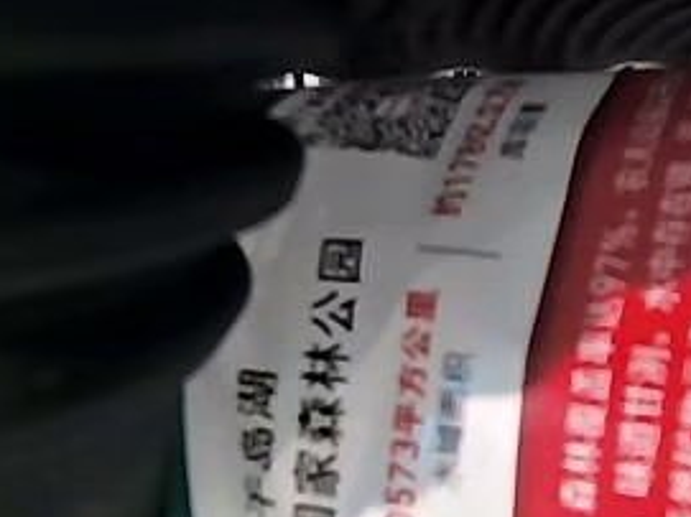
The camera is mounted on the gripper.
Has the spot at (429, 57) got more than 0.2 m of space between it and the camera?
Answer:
no
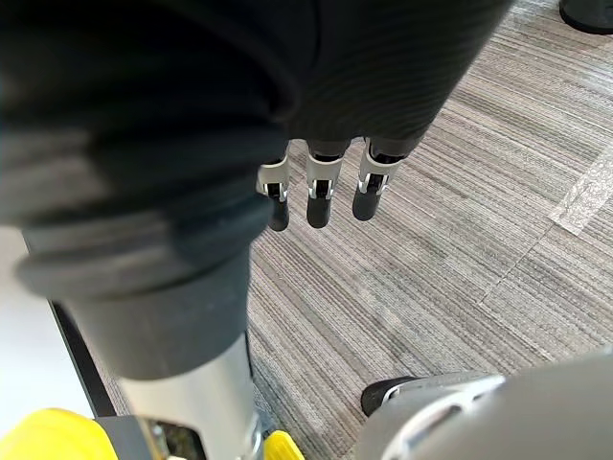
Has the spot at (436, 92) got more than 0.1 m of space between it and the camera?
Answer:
no
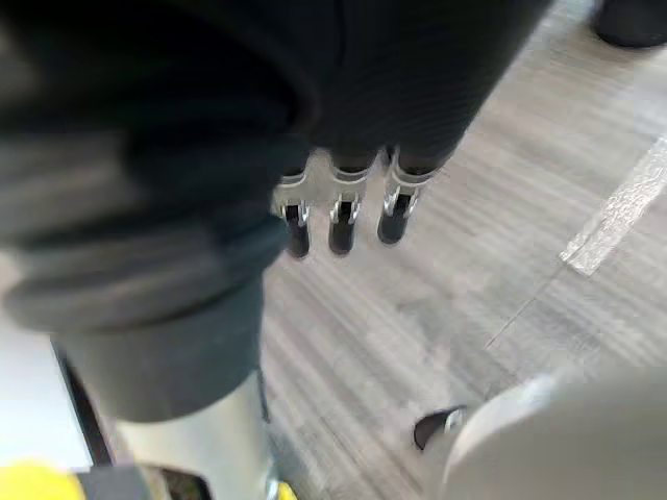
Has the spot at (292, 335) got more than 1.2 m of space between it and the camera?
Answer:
no
